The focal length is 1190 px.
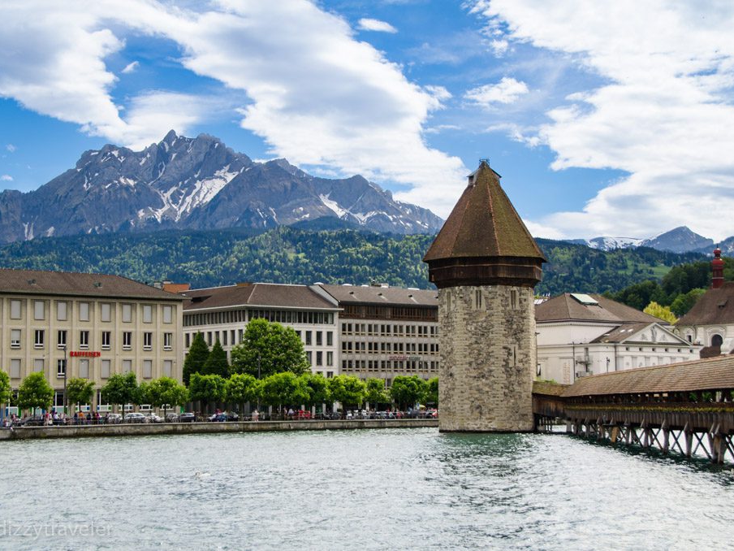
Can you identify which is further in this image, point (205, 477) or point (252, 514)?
point (205, 477)

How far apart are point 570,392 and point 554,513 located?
40.0 meters

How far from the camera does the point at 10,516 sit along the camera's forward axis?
1354 inches

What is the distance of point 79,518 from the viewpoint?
34.0 metres

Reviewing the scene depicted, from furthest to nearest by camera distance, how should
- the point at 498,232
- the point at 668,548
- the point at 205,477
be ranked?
the point at 498,232 → the point at 205,477 → the point at 668,548

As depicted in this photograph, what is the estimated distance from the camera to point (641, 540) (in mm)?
28596

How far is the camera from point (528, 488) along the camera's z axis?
3984cm

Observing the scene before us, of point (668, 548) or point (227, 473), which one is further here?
point (227, 473)

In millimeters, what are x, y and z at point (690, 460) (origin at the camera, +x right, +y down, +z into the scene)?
(13538, 7729, 49565)

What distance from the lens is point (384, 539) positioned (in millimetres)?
29701

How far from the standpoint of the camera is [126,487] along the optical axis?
41.7 m

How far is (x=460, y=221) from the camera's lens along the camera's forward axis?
260 feet

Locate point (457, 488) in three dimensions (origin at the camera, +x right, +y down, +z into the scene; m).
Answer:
(3.06, 7.21, 40.10)

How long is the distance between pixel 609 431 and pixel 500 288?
45.3ft

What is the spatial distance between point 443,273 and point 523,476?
3492cm

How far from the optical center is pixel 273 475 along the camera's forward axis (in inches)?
1807

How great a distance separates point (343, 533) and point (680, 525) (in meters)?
8.74

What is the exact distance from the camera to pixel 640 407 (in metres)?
57.1

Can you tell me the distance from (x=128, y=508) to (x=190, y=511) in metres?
2.18

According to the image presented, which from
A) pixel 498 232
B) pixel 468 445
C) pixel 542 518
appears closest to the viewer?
pixel 542 518

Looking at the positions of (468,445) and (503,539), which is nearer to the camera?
(503,539)

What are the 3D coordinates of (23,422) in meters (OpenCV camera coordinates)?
(-22.09, 9.44, 76.59)

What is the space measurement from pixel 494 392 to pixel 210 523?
150 feet
